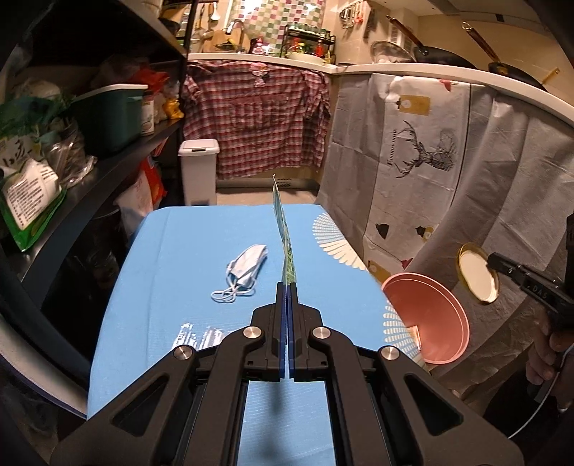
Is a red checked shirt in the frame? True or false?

true

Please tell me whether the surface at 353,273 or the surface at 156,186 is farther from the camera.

The surface at 156,186, it's more distant.

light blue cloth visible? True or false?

true

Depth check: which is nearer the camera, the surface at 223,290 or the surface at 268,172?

The surface at 223,290 is closer.

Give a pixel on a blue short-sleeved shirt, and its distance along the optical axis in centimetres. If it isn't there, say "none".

none

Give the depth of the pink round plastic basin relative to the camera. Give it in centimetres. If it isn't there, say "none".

It's roughly 40 centimeters from the lens.

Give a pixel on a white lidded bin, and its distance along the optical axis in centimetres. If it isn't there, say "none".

198,172, 95 centimeters

